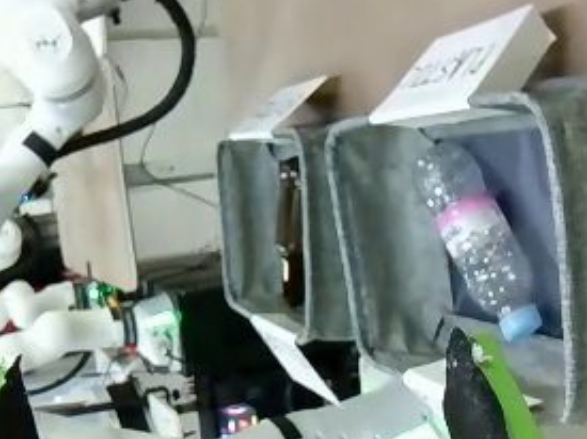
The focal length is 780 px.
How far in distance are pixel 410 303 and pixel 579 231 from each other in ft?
0.88

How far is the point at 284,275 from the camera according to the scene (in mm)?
865

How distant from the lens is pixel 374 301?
662 mm

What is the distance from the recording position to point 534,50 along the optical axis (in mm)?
489

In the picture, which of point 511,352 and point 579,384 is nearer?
point 579,384

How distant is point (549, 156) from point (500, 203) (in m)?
0.19

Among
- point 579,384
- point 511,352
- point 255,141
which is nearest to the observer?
point 579,384

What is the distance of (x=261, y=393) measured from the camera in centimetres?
173.6

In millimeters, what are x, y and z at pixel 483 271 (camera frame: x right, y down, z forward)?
(149, 41, 595)

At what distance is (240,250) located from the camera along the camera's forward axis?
90.4 centimetres

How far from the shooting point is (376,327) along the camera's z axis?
66.0cm

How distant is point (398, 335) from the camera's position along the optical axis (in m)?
0.67

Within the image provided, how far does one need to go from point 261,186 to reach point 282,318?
0.16m

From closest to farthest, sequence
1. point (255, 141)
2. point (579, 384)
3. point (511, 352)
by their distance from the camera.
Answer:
1. point (579, 384)
2. point (511, 352)
3. point (255, 141)

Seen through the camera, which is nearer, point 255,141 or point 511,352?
point 511,352

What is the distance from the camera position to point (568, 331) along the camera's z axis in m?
0.42

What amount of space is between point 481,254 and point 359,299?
11.7 centimetres

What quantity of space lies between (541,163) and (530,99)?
13.3cm

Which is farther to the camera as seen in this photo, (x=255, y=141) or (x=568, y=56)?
(x=255, y=141)

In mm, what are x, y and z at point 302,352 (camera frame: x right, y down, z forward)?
(10, 135, 784)

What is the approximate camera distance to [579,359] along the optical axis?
0.43 meters

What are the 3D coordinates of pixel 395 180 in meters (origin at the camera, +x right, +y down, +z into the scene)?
(0.088, -0.033, 0.663)

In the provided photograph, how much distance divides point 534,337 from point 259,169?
1.319ft
